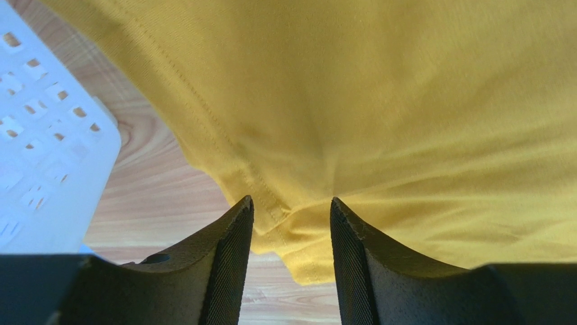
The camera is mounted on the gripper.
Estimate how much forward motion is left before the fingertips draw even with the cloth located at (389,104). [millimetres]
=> Approx. 15 millimetres.
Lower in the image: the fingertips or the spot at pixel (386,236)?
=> In the image, the spot at pixel (386,236) appears lower than the fingertips.
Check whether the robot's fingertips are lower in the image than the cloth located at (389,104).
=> Yes.
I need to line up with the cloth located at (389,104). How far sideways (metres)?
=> 0.040 metres to the right, more or less.
